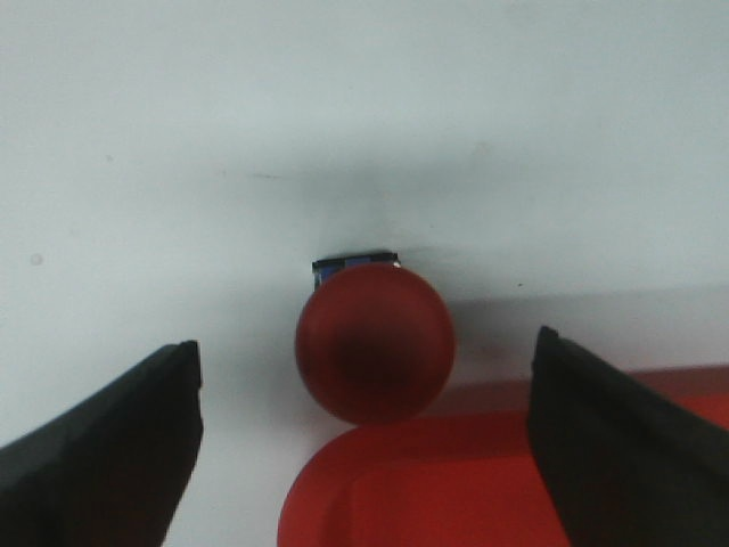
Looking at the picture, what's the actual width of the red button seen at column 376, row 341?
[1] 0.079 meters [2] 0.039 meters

2

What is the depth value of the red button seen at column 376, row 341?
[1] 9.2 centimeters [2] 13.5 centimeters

2

